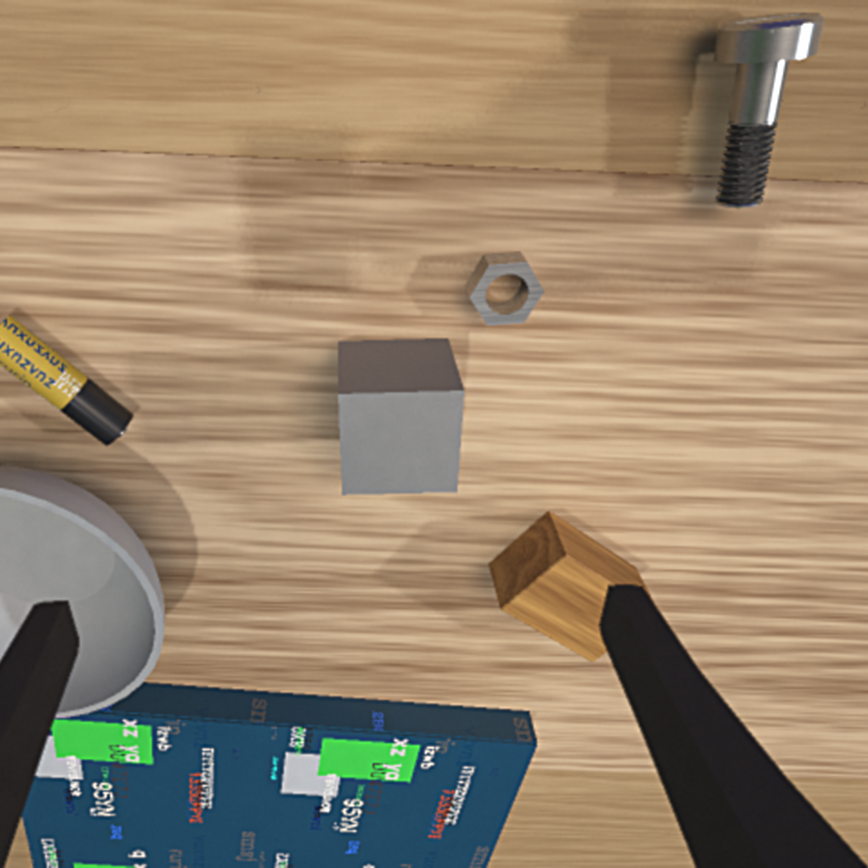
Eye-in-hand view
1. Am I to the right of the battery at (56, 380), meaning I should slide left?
Yes.
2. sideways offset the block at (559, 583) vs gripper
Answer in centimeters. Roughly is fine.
Right by 8 centimeters.
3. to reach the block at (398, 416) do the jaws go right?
Yes.
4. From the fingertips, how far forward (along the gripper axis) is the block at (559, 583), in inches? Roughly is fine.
Roughly 4 inches.
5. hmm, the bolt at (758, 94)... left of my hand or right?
Right.
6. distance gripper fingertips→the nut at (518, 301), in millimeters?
Roughly 144 millimeters.
